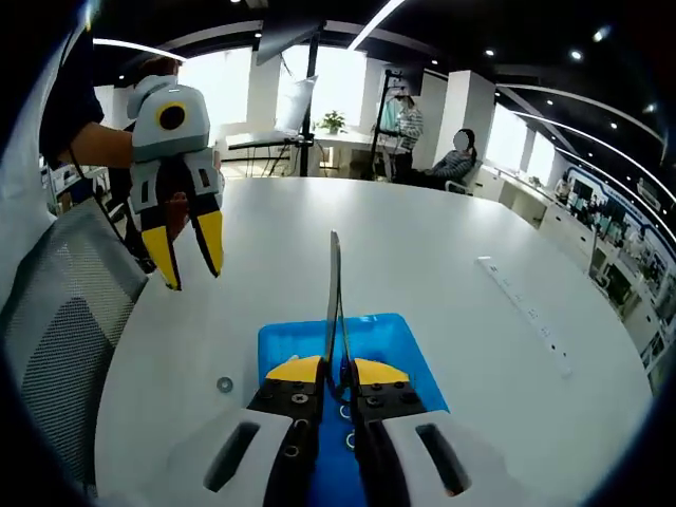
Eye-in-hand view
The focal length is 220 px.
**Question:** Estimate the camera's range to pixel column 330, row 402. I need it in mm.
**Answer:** The camera is 160 millimetres from pixel column 330, row 402.

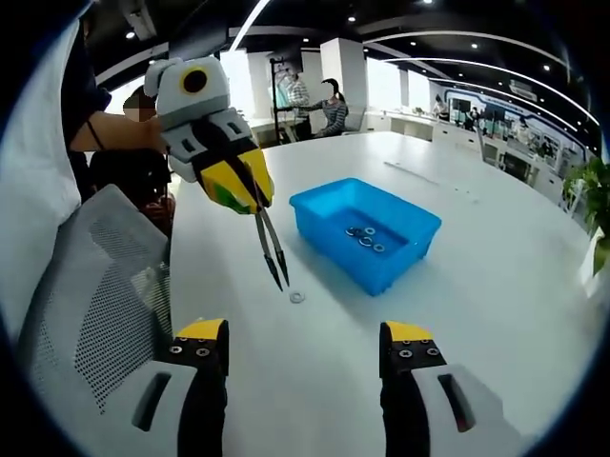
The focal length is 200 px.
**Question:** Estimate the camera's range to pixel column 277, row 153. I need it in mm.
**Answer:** The camera is 697 millimetres from pixel column 277, row 153.

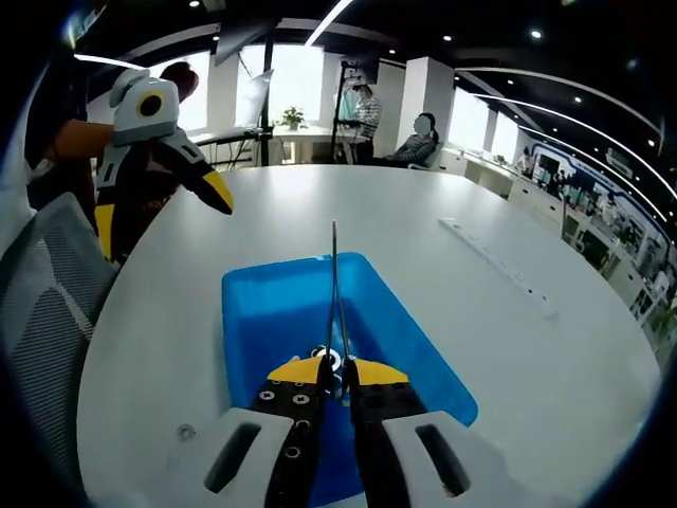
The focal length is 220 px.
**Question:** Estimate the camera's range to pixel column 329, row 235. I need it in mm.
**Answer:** The camera is 327 millimetres from pixel column 329, row 235.

